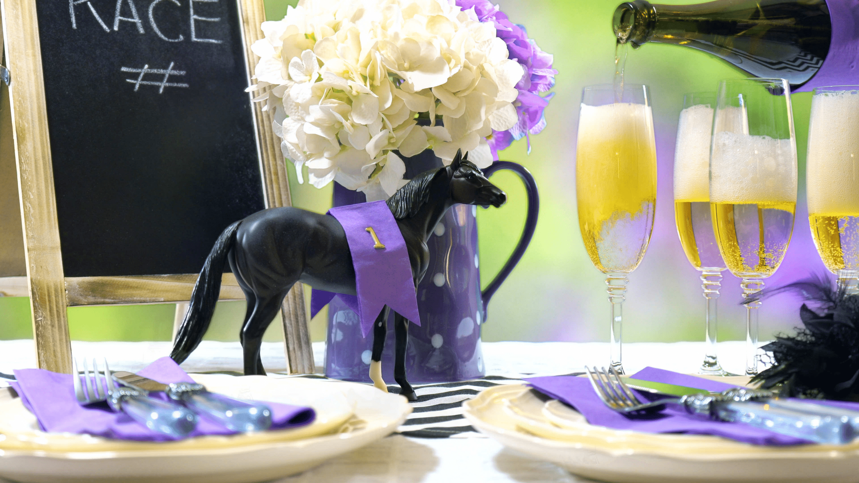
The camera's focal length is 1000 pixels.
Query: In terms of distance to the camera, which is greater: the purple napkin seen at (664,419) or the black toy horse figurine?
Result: The black toy horse figurine
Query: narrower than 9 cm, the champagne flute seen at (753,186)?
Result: Yes
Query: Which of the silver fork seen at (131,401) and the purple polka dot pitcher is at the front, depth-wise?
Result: The silver fork
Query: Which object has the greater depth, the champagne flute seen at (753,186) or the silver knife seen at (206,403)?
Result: The champagne flute
